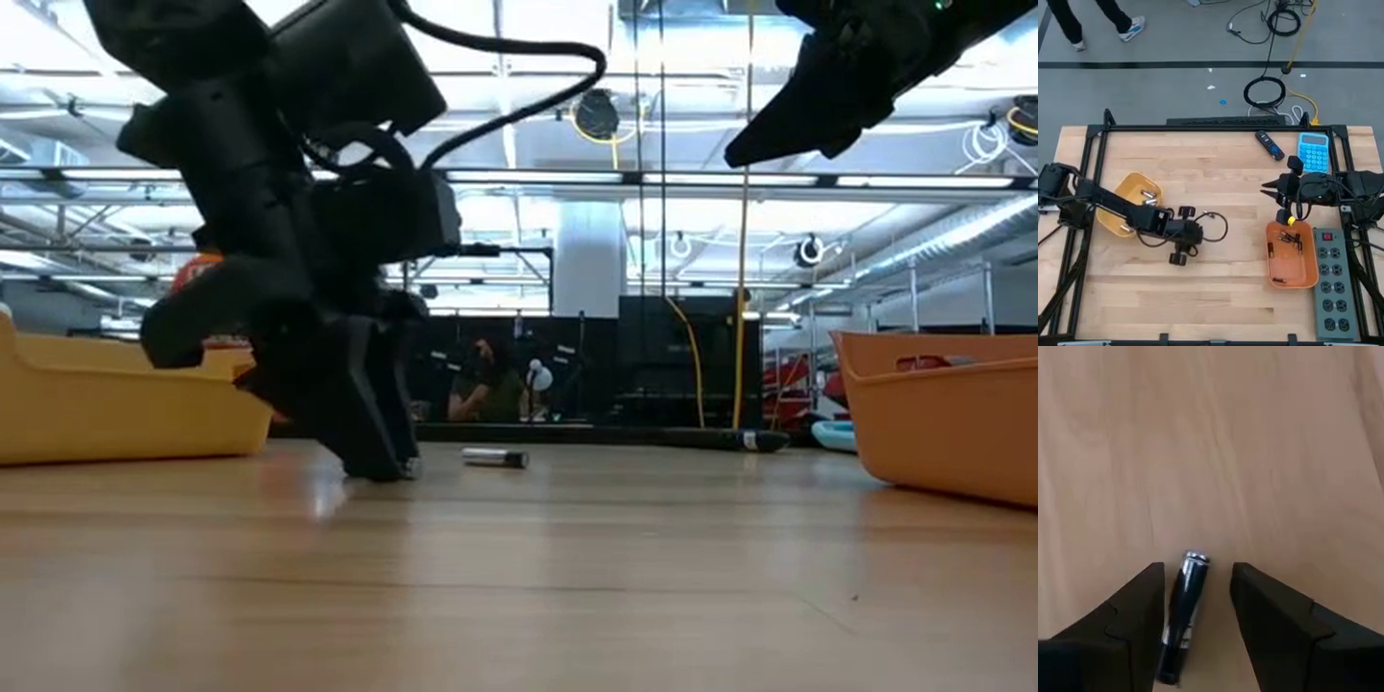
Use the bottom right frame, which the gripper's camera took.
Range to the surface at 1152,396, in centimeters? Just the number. 11.0
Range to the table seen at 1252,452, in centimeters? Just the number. 10.6
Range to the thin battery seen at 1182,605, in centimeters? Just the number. 9.7
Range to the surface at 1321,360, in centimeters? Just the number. 11.0
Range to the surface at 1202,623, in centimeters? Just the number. 10.0
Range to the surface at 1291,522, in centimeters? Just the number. 10.3
